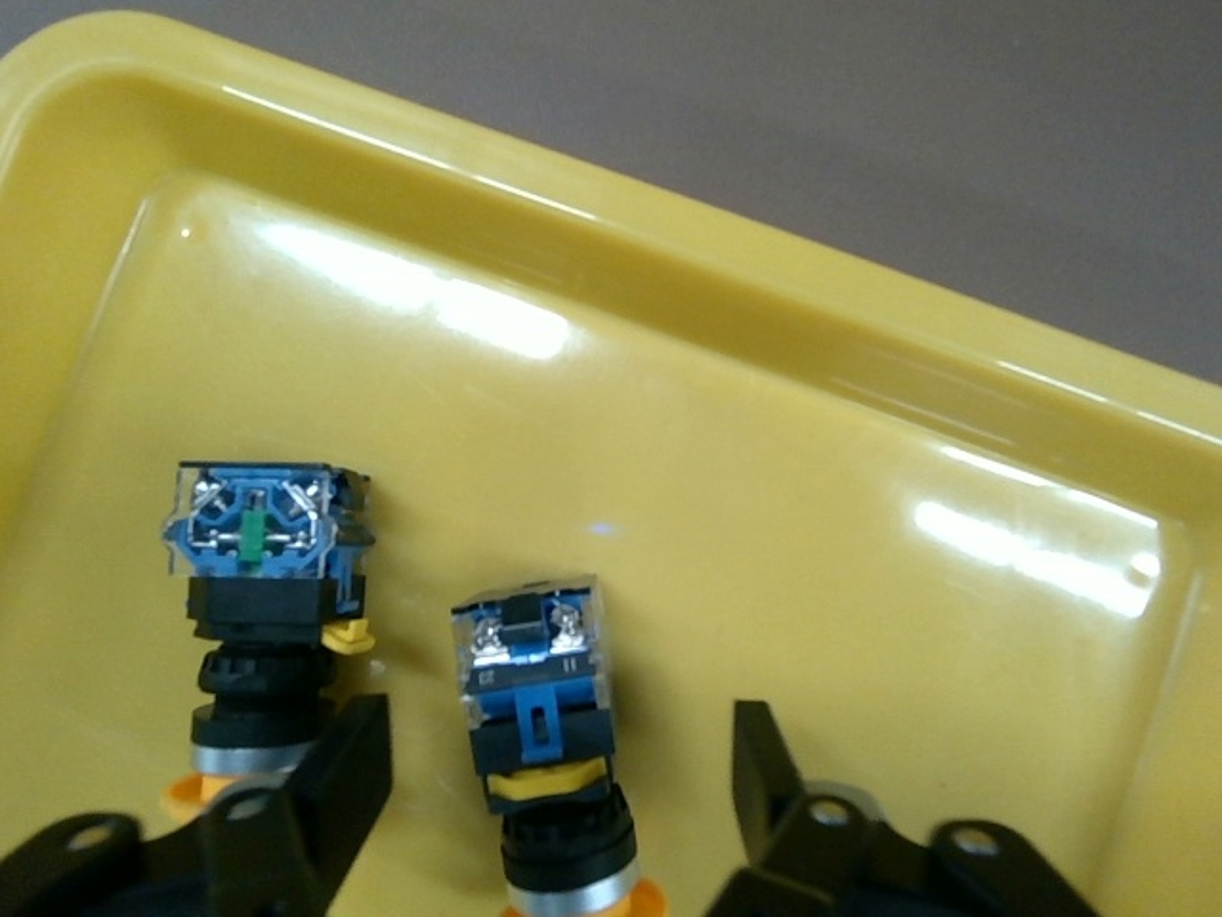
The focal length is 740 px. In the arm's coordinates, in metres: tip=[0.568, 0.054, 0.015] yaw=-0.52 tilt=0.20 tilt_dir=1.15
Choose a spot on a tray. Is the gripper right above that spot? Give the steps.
Tray: pixel (867, 501)
Spot straight below the gripper: (567, 730)
Error right in the image ≈ 0.074 m
Error up in the image ≈ 0.050 m
Image right, in the arm's axes = (cos(yaw), sin(yaw)) = (cos(-0.52), sin(-0.52)) = (0.868, -0.497)
Image up, in the arm's axes = (-sin(yaw), cos(yaw)) = (0.497, 0.868)
Move = error right × image right + error up × image up = 0.074 × (0.868, -0.497) + 0.050 × (0.497, 0.868) = (0.089, 0.007) m
Goal = tip + move = (0.568, 0.054) + (0.089, 0.007) = (0.657, 0.061) m
Distance to move = √(0.089² + 0.007²) = 0.089 m
Lined up (within 0.02 m)? 0.089 ≥ 0.02, so no
